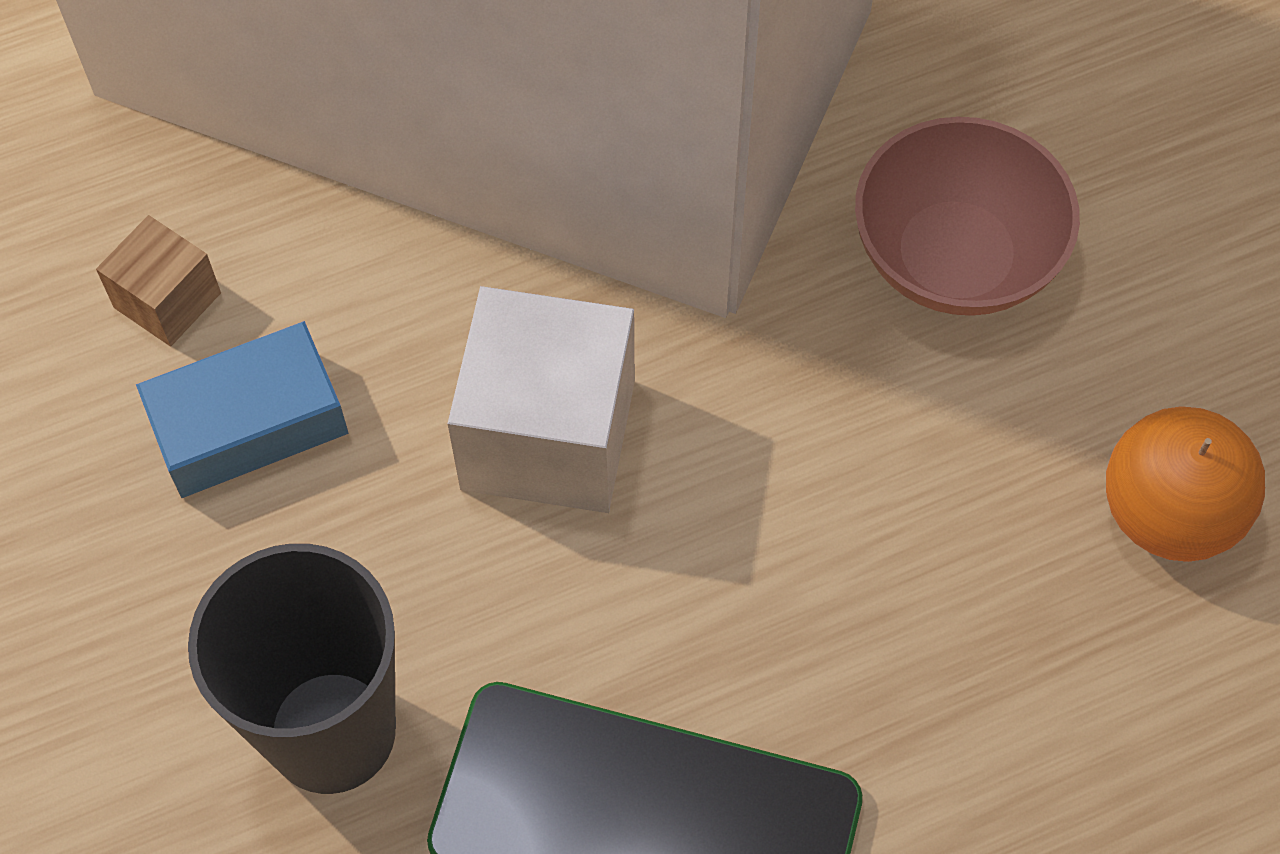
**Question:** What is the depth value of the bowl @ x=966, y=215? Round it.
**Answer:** Roughly 36 inches.

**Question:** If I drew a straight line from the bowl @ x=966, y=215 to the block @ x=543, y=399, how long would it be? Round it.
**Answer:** ~9 inches

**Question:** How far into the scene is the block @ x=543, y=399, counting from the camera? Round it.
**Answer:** It's roughly 32 inches from the lens.

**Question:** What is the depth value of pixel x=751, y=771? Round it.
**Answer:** Pixel x=751, y=771 sits about 31 inches away.

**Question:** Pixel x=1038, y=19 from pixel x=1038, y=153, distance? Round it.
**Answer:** They're about 4 inches apart.

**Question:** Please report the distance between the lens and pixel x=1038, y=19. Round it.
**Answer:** That's 38 inches.

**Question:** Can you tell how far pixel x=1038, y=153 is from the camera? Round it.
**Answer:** That's 35 inches.

